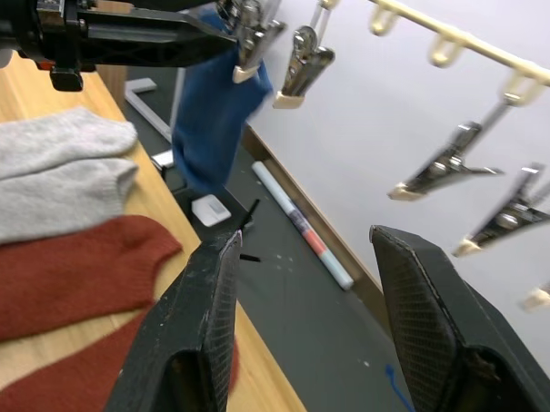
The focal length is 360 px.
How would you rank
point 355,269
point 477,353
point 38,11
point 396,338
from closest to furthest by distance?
1. point 477,353
2. point 396,338
3. point 38,11
4. point 355,269

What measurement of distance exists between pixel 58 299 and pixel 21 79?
1.076 ft

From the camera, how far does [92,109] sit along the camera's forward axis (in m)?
0.442

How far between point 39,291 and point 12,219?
7.1 centimetres

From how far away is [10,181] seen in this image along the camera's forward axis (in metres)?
0.315

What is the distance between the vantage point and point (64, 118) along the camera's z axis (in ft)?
1.284

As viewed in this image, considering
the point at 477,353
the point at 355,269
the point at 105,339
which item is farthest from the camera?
the point at 355,269

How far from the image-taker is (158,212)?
36.6cm

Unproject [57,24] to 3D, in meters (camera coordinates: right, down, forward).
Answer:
(-0.099, -0.083, 0.159)

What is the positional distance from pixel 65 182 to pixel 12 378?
17.0cm

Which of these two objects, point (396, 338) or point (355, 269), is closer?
point (396, 338)

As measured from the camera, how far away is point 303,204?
1.301 m

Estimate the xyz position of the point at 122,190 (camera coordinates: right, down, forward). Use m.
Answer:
(-0.149, -0.016, 0.347)

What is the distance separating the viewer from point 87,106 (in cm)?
44.1

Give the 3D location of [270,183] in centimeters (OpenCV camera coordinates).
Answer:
(-1.6, -8.3, 132.7)

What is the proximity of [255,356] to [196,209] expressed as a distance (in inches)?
33.63

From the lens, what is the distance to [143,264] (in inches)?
12.20

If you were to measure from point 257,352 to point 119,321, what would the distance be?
116 millimetres

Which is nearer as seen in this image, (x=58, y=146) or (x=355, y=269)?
(x=58, y=146)

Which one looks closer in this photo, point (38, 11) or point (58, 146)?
point (38, 11)

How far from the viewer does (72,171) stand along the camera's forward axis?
0.344 meters

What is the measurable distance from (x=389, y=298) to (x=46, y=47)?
18.7 cm

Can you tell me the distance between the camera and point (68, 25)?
0.530 feet
